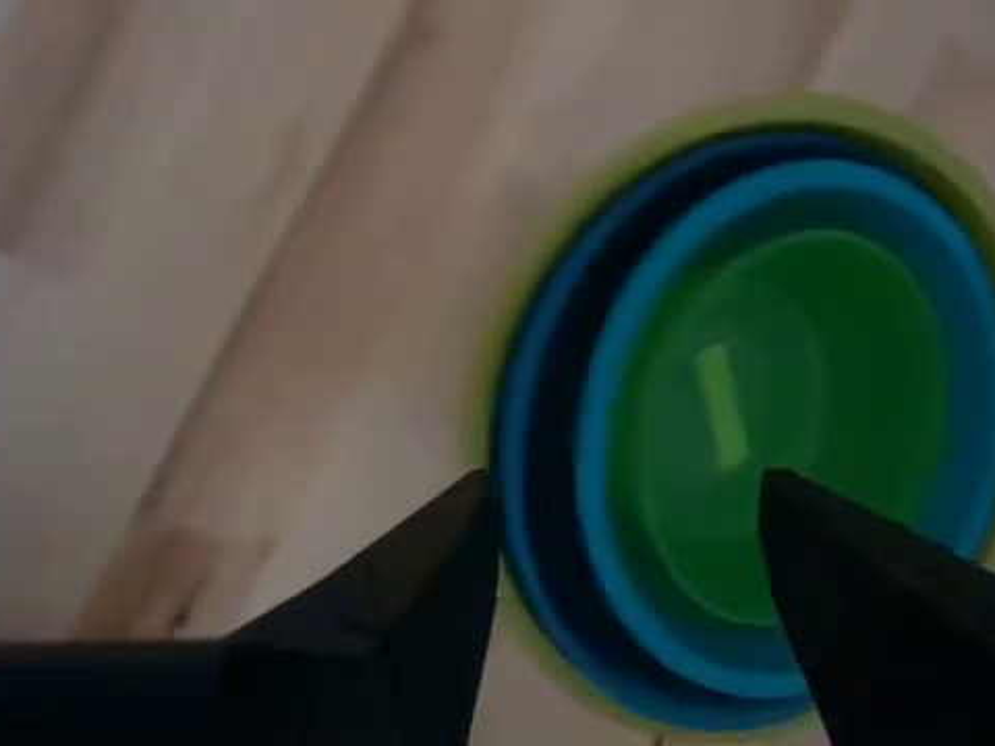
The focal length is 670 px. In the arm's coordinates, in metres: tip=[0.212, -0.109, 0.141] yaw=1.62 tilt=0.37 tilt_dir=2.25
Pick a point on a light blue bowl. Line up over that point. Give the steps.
Light blue bowl: at (608, 392)
Spot straight below the gripper: (547, 426)
Offset right in the image ≈ 0.015 m
Offset up in the image ≈ 0.008 m
Image right, in the arm's axes = (cos(yaw), sin(yaw)) = (cos(1.62), sin(1.62)) = (-0.049, 0.999)
Image up, in the arm's axes = (-sin(yaw), cos(yaw)) = (-0.999, -0.049)
Move = offset right × image right + offset up × image up = 0.015 × (-0.049, 0.999) + 0.008 × (-0.999, -0.049) = (-0.009, 0.015) m
Goal = tip + move = (0.212, -0.109) + (-0.009, 0.015) = (0.203, -0.094) m
Length of the move = √((-0.009)² + 0.015²) = 0.017 m
Lined up to begin with (within 0.02 m)? 0.017 < 0.02, so yes
